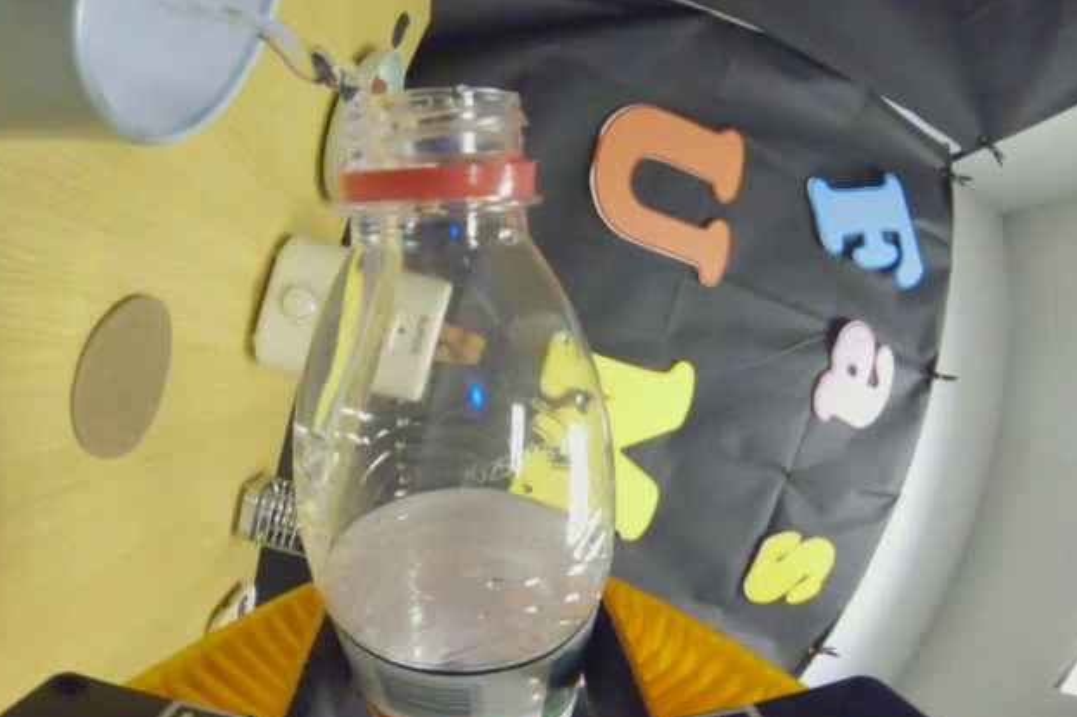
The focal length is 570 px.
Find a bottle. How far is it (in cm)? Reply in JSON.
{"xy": [453, 431], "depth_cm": 8.9}
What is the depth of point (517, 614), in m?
0.09
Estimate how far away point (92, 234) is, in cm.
22.6
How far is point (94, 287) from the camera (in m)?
0.24
